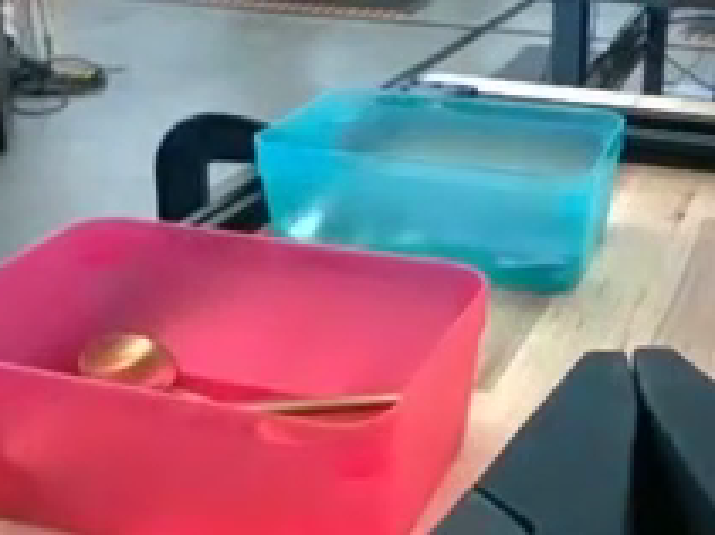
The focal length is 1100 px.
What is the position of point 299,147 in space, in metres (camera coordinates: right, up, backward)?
(-0.028, 0.063, -0.581)

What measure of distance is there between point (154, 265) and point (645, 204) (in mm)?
327

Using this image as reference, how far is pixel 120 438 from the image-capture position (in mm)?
366

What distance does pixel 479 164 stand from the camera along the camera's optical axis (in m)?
0.667

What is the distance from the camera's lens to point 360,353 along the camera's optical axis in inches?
18.19

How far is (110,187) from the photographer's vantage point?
10.573ft

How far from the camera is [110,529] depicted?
0.389 m

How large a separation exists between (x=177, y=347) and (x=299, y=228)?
0.125m

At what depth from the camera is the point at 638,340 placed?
1.676 feet

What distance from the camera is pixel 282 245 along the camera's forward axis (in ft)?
1.518

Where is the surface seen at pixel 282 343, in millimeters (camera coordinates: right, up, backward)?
(-29, -32, -477)

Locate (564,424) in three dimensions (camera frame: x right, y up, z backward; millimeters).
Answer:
(16, -12, -85)

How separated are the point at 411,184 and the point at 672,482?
488mm

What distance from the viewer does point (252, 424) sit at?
1.123ft

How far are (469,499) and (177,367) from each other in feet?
1.427

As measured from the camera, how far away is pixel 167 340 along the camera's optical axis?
0.500 m
